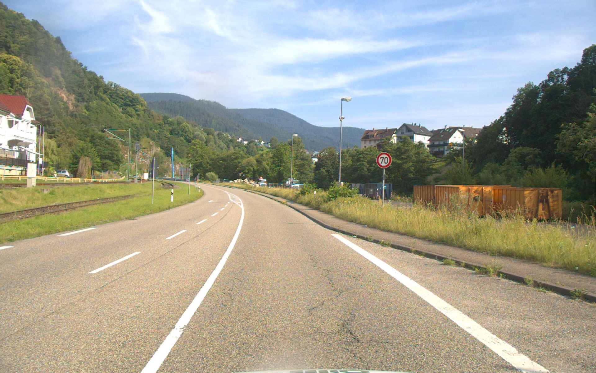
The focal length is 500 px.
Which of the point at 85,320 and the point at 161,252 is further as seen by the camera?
the point at 161,252

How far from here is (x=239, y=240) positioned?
15.5 meters

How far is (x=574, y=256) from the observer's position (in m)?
9.48

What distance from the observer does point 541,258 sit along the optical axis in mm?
10026

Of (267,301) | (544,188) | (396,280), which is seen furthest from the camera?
(544,188)

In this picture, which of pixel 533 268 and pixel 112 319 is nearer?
pixel 112 319

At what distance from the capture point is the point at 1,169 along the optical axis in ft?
202

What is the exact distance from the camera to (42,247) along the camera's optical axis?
13.5m

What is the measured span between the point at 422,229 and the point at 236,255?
240 inches

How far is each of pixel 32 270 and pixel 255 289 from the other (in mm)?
4870

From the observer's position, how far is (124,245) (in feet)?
46.3

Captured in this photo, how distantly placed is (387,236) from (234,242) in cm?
474

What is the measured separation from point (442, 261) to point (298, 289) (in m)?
4.18

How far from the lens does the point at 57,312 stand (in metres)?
6.39

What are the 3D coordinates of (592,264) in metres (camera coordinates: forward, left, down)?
(8.85, -5.12, 1.37)

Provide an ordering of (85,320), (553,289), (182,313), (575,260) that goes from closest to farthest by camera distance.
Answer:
(85,320), (182,313), (553,289), (575,260)

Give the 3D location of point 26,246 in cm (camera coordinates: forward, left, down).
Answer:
(1380, 762, 164)

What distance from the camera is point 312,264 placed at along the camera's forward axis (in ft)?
34.9

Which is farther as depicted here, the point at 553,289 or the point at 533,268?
the point at 533,268

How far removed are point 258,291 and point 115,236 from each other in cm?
1055

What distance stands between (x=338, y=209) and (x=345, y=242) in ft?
40.1

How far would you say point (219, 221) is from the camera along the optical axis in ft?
78.7

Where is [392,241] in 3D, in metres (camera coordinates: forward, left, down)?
(13.95, -2.50, 1.54)
